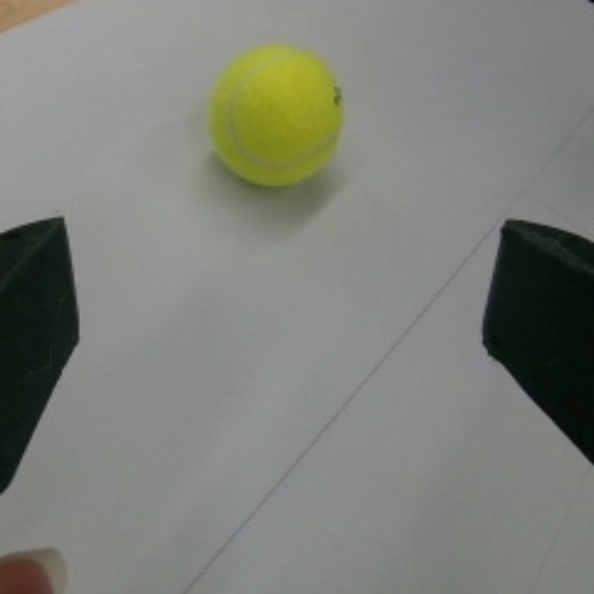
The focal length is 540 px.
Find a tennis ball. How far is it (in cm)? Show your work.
Pixel: (275, 95)
Edges: (277, 45), (277, 184)
Size in pixels = 184 - 45 = 139 px
Physical size ≈ 6.2 cm
Depth = focal length * physical size / size in pixels = 540 * 6.2 / 139 = 24.1 cm
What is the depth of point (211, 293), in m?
0.244
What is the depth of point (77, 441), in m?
0.202
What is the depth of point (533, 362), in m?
0.091
